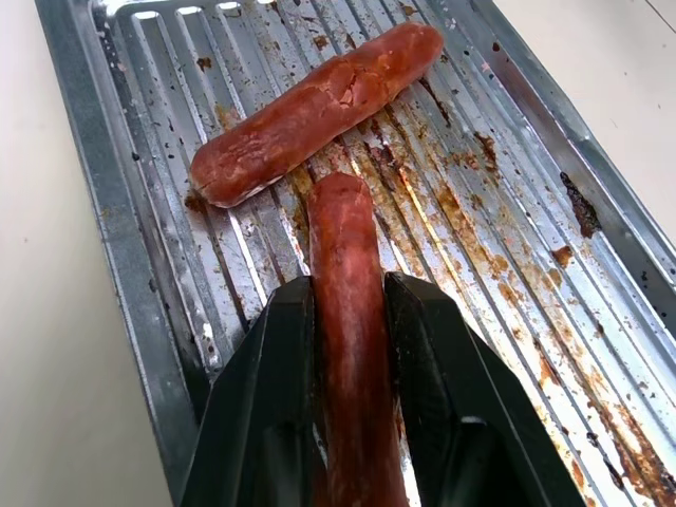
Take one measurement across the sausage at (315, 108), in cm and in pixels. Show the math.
True size: about 1.7 cm
Edges: (298, 83), (334, 136)
Apparent size = sqrt((334 - 298)^2 + (136 - 83)^2) = 64 px
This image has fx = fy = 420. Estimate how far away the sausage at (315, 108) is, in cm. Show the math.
Distance = focal length * true size / apparent size = 420 * 1.7 / 64 = 11.2 cm
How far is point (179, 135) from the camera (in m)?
0.12
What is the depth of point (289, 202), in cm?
11.5
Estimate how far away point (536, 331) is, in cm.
11.7
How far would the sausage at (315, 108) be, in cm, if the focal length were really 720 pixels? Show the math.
Distance = focal length * true size / apparent size = 720 * 1.7 / 64 = 19.1 cm
